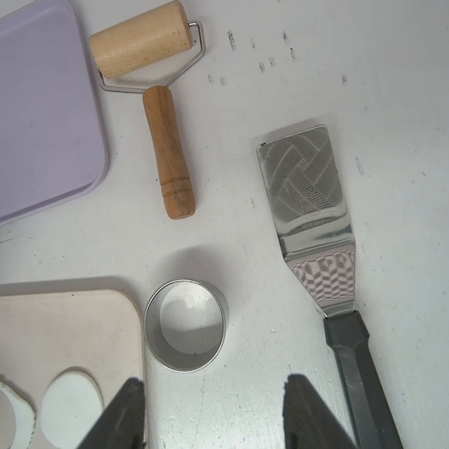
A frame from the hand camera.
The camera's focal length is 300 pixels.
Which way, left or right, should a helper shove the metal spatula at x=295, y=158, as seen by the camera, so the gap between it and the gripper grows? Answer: right
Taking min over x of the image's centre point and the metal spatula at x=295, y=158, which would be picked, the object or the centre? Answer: the centre
